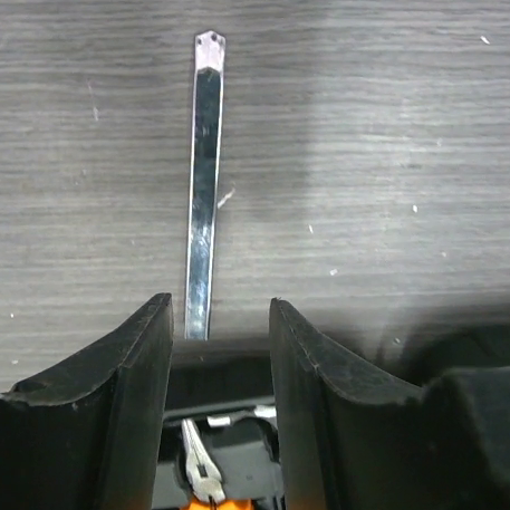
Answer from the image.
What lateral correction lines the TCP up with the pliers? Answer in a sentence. The left-right offset of the pliers with respect to the end effector is 0.007m to the left.
